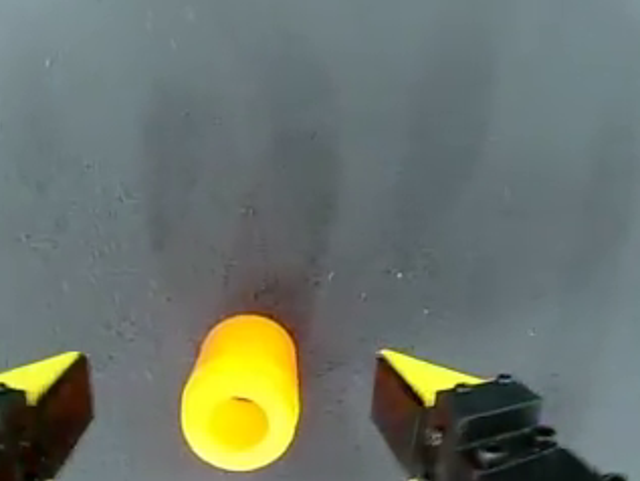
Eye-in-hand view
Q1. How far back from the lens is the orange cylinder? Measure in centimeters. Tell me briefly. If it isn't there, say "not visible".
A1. Roughly 8.9 cm from the viewpoint.

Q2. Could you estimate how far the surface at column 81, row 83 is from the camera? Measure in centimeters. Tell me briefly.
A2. Approximately 13.2 cm.

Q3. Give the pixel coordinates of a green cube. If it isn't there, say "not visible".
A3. not visible

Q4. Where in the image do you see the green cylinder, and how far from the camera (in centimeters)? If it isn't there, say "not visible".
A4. not visible

